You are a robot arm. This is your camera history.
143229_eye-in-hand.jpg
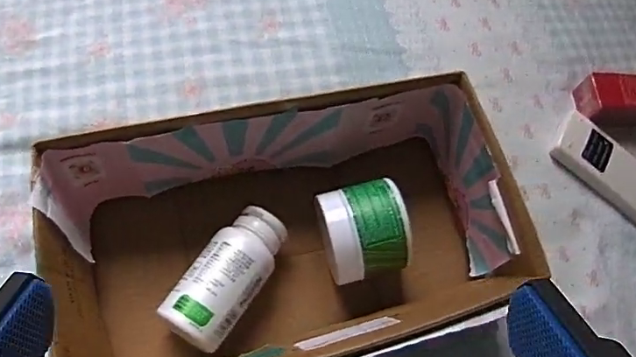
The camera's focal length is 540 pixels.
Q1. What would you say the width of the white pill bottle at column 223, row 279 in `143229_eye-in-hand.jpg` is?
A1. 4.7cm

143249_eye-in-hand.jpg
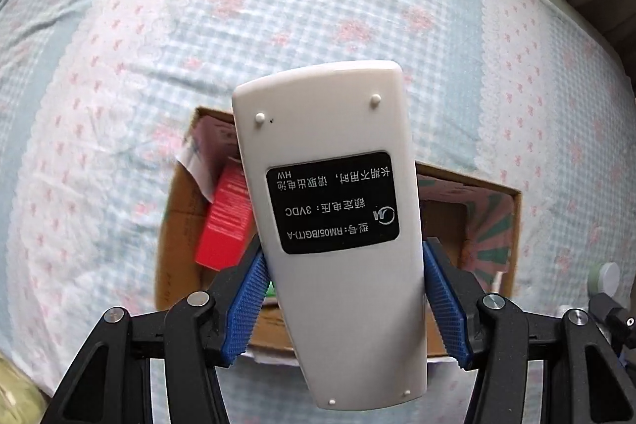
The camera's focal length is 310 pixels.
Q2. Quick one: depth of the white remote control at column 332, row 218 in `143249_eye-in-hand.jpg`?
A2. 9.3cm

